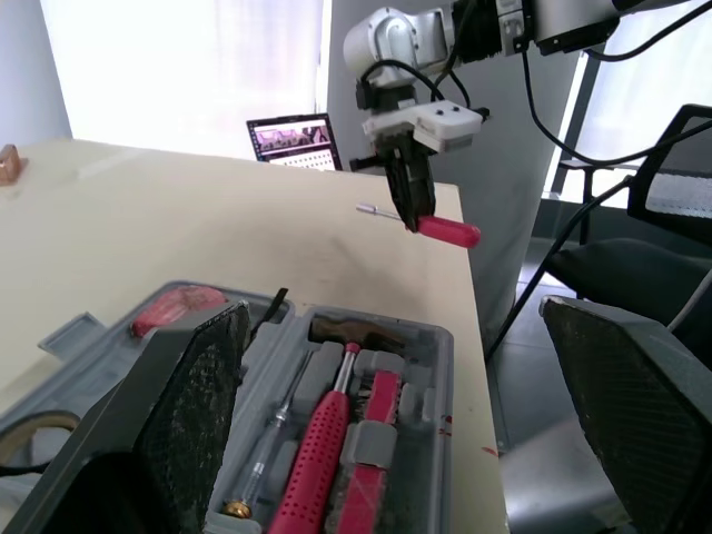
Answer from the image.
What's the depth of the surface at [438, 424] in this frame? 24.8 cm
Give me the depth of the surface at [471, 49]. 35.6 cm
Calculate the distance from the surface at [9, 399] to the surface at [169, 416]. 27.6 cm
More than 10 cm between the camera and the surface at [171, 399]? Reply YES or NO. NO
